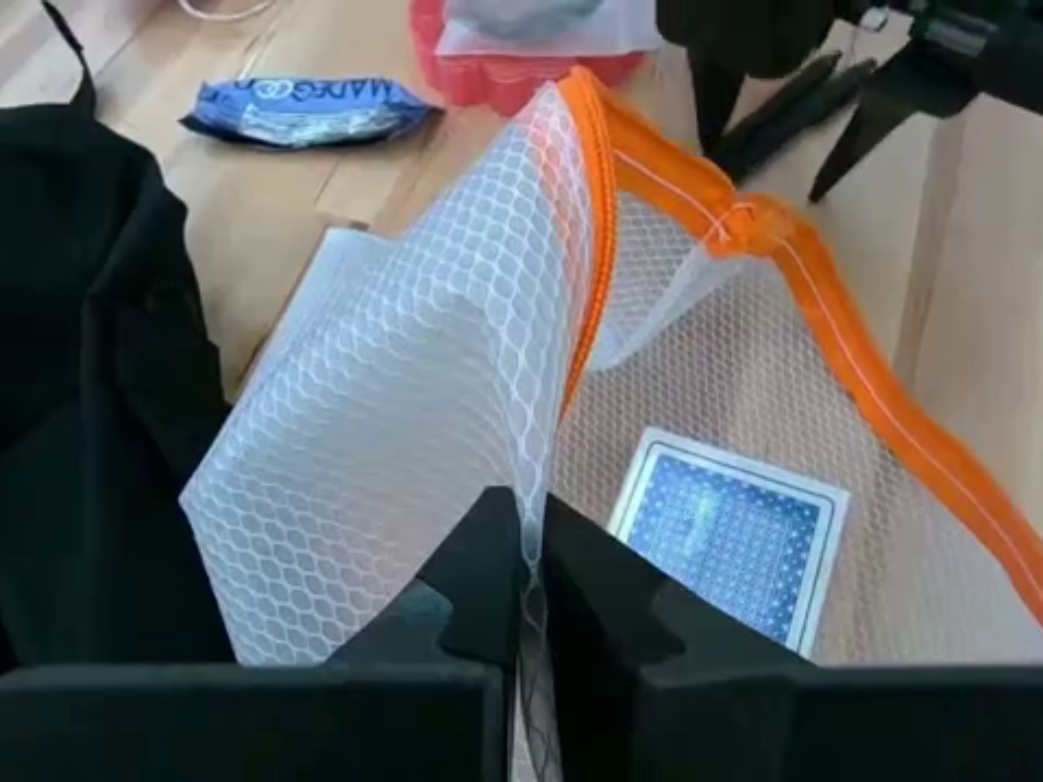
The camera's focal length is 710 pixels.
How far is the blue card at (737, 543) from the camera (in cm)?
22.3
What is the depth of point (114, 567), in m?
0.197
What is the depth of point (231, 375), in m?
0.296
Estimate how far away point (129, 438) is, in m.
0.218
